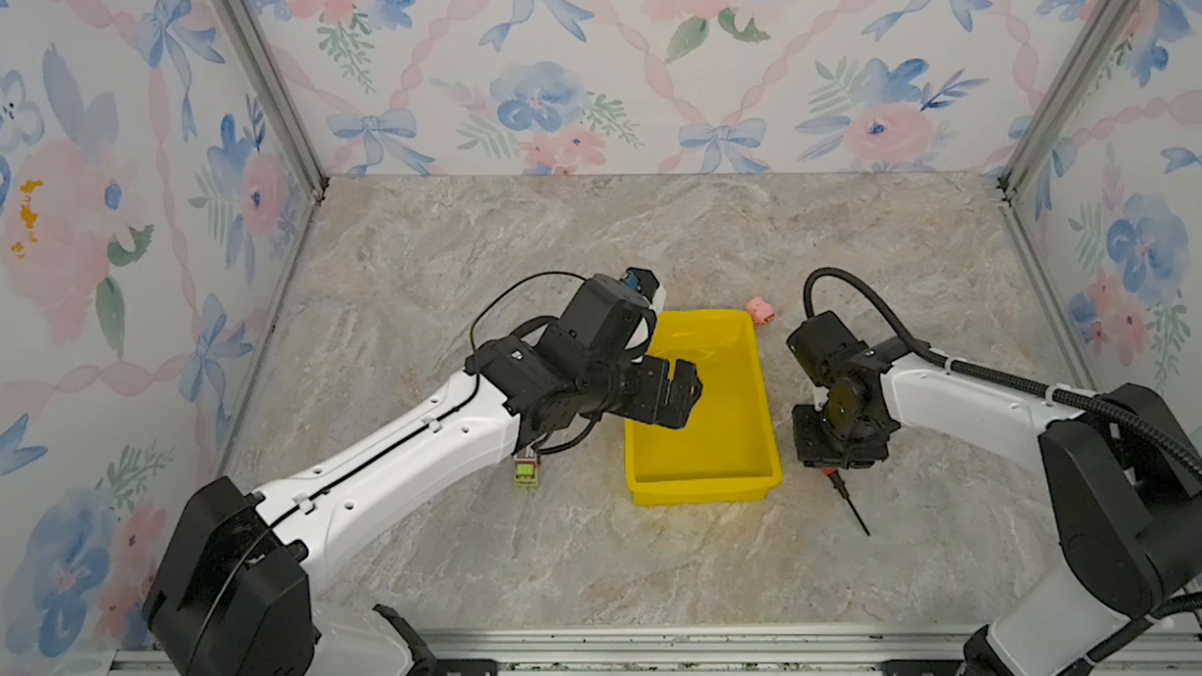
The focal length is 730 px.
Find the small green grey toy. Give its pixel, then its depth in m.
(527, 462), 0.889 m
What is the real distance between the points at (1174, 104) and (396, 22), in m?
1.028
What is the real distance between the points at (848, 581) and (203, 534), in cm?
67.8
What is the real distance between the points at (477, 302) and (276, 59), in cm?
46.8
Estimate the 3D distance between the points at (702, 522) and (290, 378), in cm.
58.4
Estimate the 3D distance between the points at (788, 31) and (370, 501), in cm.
85.2
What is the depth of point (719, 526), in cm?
87.5
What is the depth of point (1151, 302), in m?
0.946
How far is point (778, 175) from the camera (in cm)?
124.0
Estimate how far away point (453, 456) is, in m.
0.508
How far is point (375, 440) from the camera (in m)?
0.495
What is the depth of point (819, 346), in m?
0.774
